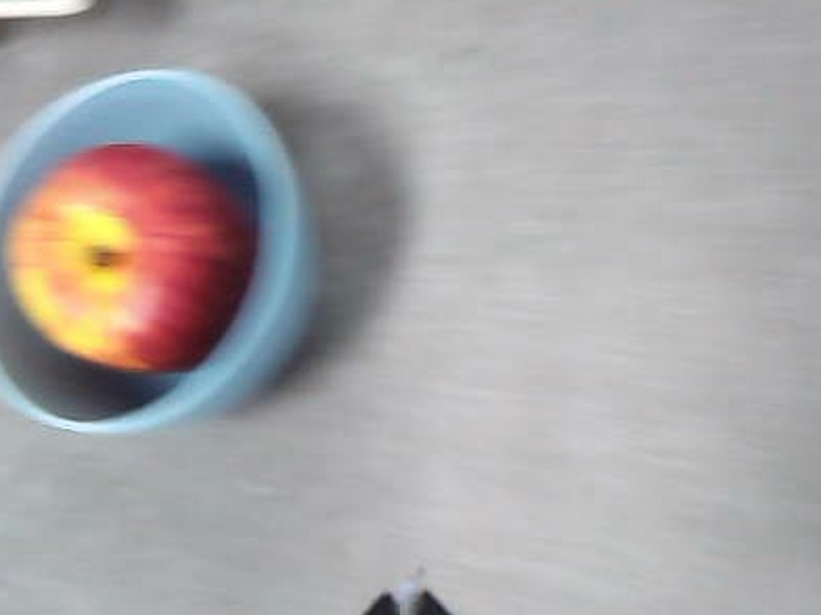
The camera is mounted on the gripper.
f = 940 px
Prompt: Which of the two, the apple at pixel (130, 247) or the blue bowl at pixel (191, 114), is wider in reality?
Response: the blue bowl

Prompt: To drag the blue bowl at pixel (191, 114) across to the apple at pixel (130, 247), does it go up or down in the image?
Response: down

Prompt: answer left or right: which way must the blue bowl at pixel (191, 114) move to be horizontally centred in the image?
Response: right

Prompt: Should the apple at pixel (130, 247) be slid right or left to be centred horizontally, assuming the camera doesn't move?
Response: right

